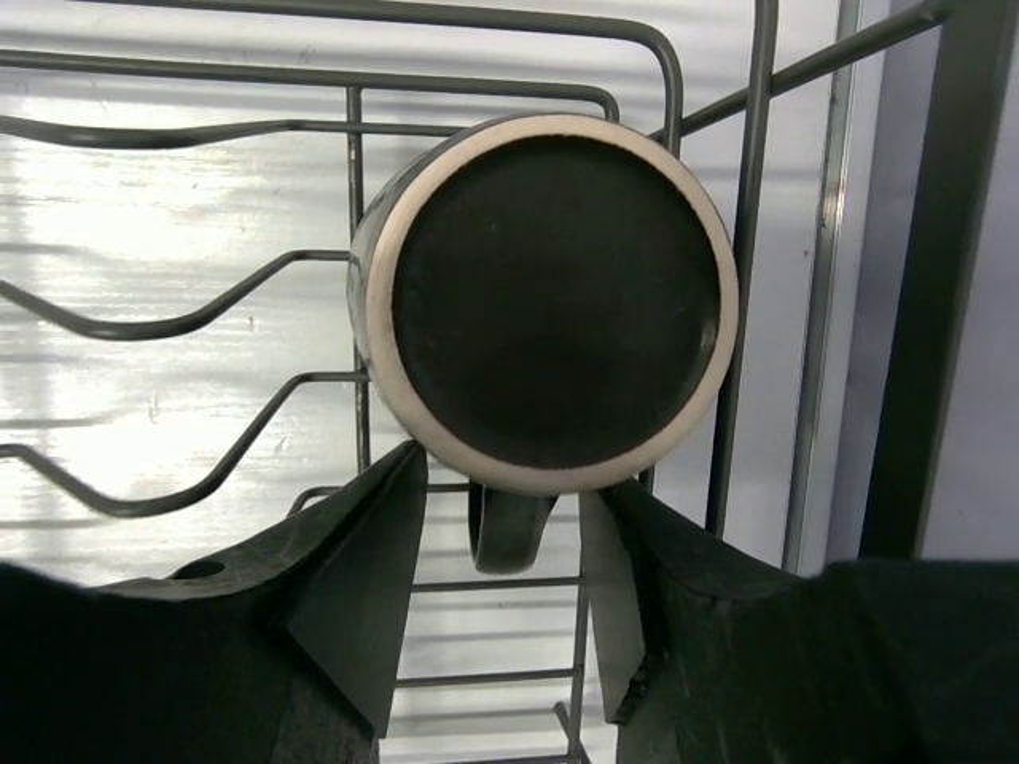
<question>Is the dark mug @ 543,282 skinnier than 60 mm?</question>
<answer>yes</answer>
<question>To place the dark mug @ 543,282 at the dish rack @ 960,54, which direction across the image would it travel, left or right?</question>
<answer>right</answer>
<question>Direction in the image for moving the dish rack @ 960,54 to the dark mug @ 543,282? Answer up or down.</question>
<answer>down</answer>
